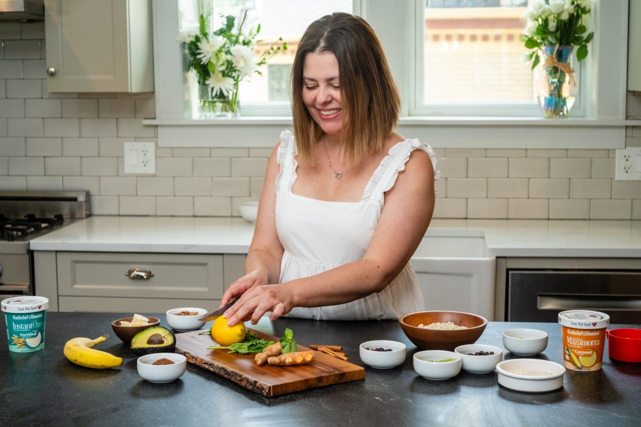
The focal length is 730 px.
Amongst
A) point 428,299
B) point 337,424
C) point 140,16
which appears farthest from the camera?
point 140,16

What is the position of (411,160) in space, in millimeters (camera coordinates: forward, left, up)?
(2014, -251, 145)

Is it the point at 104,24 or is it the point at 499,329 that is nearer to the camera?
the point at 499,329

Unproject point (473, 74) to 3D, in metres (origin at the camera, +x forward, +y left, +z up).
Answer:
(3.53, -0.74, 0.67)

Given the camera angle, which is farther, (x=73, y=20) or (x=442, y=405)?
(x=73, y=20)

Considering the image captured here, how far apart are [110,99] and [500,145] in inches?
73.9

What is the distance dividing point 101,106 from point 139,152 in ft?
0.96

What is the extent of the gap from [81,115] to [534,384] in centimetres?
287

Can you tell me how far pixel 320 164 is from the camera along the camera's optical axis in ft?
7.09

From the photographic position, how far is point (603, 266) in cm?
271

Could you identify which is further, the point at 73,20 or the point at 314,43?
the point at 73,20

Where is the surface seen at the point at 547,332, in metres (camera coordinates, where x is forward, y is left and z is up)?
(1.74, -0.54, -0.28)

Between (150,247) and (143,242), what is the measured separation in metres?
0.04

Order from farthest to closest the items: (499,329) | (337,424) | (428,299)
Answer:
(428,299), (499,329), (337,424)

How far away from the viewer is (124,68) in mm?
3189

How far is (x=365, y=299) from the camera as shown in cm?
204

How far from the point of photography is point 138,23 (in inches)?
130

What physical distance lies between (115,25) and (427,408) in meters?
2.45

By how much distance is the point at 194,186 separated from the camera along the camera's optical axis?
3586 millimetres

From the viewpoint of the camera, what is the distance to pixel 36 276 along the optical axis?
292cm

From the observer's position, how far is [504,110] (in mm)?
3518

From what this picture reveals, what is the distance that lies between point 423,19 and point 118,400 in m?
2.66

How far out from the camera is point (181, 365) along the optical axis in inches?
55.9
